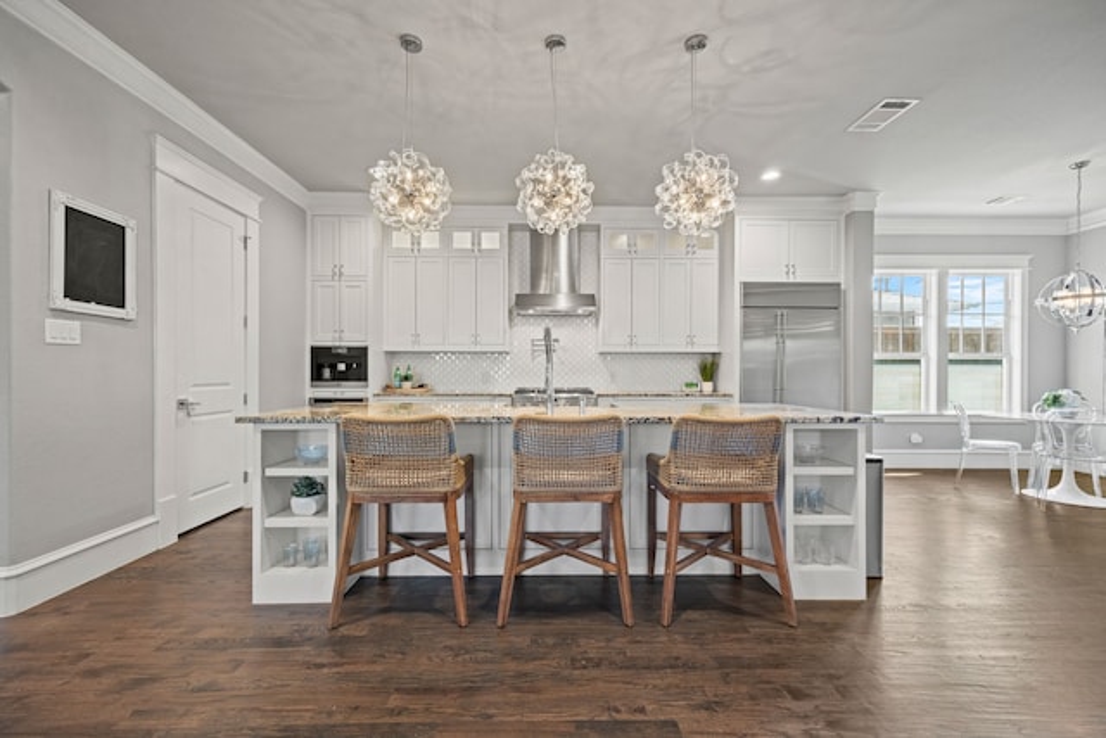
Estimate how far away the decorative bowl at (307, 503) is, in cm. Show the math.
Edges: (289, 506), (325, 504)
Actual span ≈ 16.6 cm
Span in pixels = √((325 − 289)² + (506 − 504)²) = 36 px
Focal length ≈ 540 px
Distance = focal length × actual span / span in pixels = 540 × 16.6 / 36 = 249.0 cm
